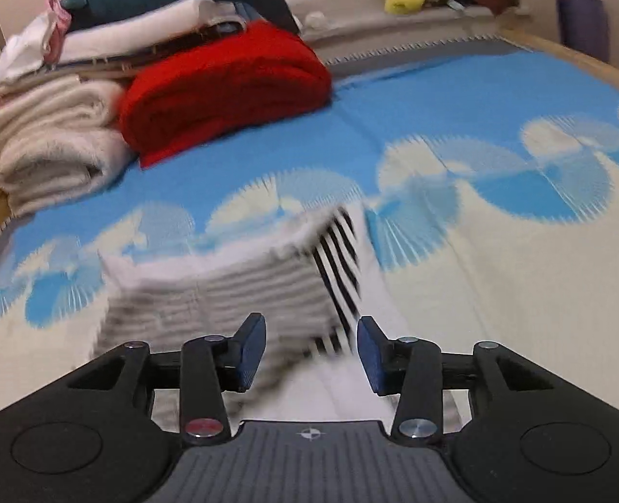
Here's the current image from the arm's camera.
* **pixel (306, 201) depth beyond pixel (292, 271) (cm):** 13
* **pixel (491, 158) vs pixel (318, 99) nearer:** pixel (491, 158)
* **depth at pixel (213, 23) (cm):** 83
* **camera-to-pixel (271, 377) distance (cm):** 35
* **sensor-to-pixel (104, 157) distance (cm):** 87
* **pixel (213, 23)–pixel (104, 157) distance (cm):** 48
